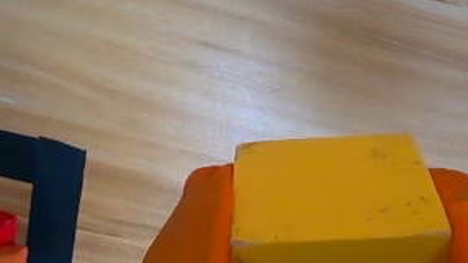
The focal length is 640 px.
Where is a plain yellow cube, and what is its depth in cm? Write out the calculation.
Pixel: (341, 239)
Opposite edges: (233, 249), (449, 237)
Apparent size = sqrt((449 - 233)**2 + (249 - 237)**2) = 216 px
Real size ~ 3.9 cm
Distance from the camera = focal length * real size / apparent size = 640 * 3.9 / 216 = 11.6 cm
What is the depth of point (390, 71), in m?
0.239
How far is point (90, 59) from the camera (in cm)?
24.3
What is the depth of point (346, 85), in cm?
24.1
